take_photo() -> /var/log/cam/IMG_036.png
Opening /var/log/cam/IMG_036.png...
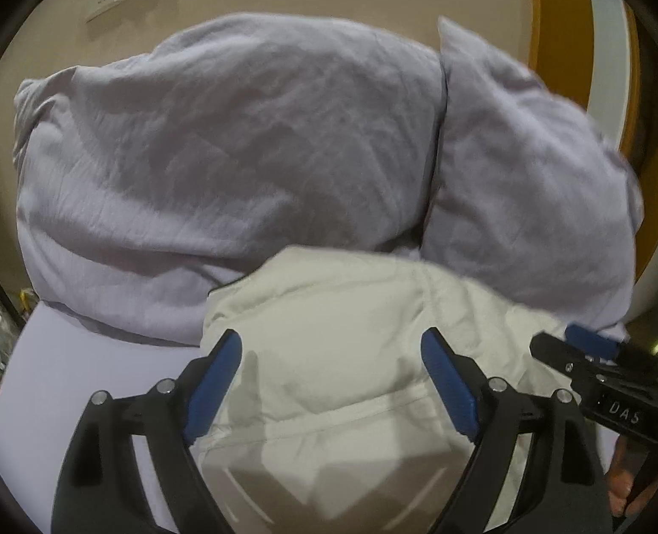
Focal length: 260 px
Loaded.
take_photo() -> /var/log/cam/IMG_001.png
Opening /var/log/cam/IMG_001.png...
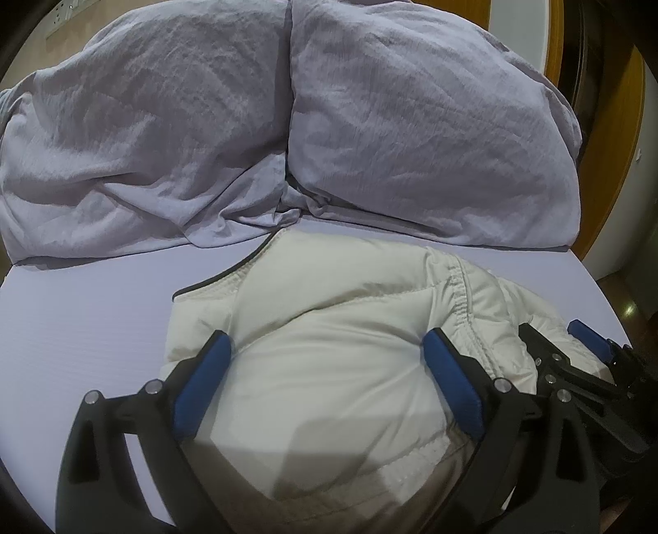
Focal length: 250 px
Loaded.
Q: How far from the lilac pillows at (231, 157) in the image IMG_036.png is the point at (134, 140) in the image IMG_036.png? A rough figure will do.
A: The distance from the point at (134, 140) in the image IMG_036.png to the lilac pillows at (231, 157) in the image IMG_036.png is 10 centimeters.
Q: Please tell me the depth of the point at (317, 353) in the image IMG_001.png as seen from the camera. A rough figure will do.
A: In camera coordinates, the point at (317, 353) in the image IMG_001.png has a depth of 10 centimeters.
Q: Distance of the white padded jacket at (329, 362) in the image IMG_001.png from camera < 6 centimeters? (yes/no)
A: no
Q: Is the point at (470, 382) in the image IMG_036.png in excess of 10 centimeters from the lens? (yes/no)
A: no
